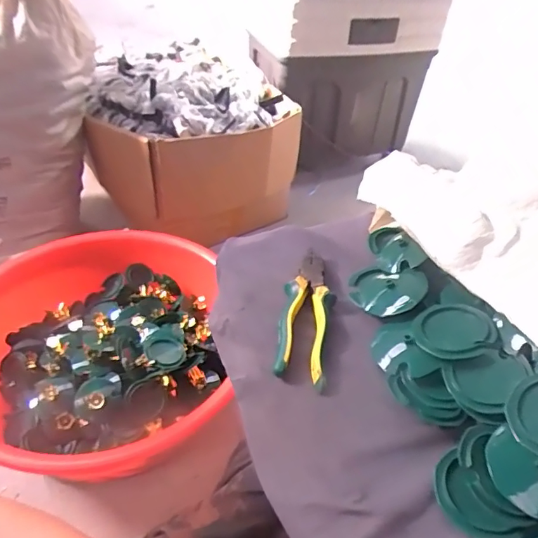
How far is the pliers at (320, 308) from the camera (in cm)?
52.1
